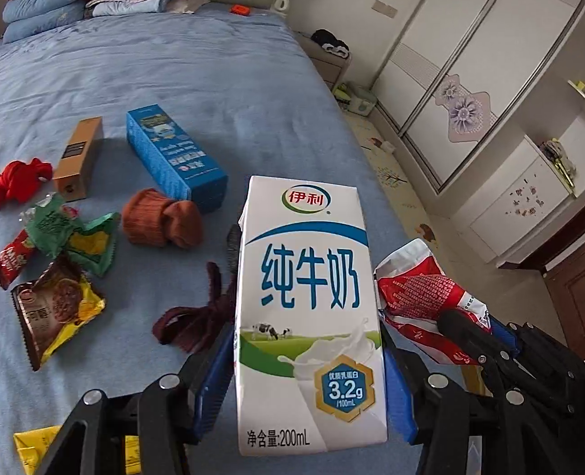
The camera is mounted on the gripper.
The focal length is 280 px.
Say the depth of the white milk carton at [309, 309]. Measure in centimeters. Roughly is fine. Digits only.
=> 9
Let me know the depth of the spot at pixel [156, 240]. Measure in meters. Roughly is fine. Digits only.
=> 0.23
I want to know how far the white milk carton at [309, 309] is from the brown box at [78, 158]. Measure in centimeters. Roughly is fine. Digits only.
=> 30
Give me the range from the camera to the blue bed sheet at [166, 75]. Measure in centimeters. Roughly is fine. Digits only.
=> 46
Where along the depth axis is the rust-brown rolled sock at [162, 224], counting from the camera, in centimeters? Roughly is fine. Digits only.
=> 22
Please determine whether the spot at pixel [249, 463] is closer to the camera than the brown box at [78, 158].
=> Yes.
